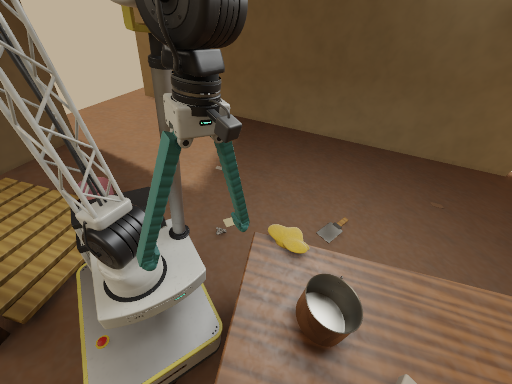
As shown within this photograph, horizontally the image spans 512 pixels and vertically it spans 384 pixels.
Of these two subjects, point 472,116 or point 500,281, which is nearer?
point 500,281

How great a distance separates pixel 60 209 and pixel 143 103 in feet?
8.63

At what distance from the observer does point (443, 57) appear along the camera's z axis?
9.209ft

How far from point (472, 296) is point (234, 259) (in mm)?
1272

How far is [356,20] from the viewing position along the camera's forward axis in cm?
275.0

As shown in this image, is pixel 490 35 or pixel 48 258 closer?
pixel 48 258

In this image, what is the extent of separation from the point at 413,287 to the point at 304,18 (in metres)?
3.34

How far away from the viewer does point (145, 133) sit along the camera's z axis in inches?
110.54

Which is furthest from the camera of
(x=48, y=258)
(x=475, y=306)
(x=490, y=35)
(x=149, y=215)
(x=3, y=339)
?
(x=490, y=35)

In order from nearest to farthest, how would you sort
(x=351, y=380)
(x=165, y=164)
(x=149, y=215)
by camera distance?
(x=165, y=164) → (x=149, y=215) → (x=351, y=380)

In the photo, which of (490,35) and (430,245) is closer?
(430,245)

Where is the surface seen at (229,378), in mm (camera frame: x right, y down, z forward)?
(-74, 520, 592)

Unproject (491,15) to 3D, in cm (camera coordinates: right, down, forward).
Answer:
(277.7, -208.1, 250.4)

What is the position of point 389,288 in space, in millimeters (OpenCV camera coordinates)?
(559, 404, 889)

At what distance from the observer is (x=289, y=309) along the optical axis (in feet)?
2.50

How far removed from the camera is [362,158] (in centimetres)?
324.1

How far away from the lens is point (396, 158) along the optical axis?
3439 mm

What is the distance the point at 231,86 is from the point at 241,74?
10.00 inches

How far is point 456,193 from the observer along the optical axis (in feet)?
9.34

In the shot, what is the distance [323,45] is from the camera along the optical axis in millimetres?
2969

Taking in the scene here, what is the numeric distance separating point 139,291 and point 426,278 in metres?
1.19

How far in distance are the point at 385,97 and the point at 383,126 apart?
45.3cm

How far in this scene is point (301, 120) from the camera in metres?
3.64
